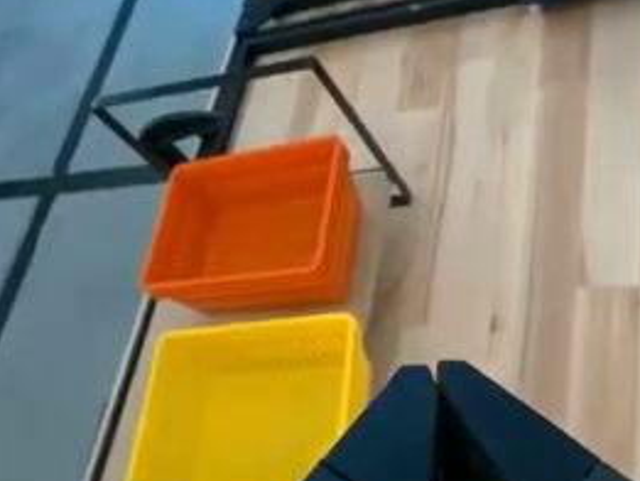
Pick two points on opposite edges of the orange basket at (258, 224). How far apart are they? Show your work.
Physical span ~ 16.2 cm
Edges: (156, 233), (359, 218)
Span in the image = sqrt((359 - 156)**2 + (233 - 218)**2) = 204 px
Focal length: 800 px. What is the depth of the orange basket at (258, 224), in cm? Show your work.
Distance from the camera = focal length * physical span / span in the image = 800 * 16.2 / 204 = 63.5 cm
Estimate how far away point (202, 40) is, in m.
2.512
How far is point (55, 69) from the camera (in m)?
2.823
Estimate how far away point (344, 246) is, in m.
0.597
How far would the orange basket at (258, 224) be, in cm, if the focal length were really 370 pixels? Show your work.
Distance from the camera = focal length * physical span / span in the image = 370 * 16.2 / 204 = 29.4 cm
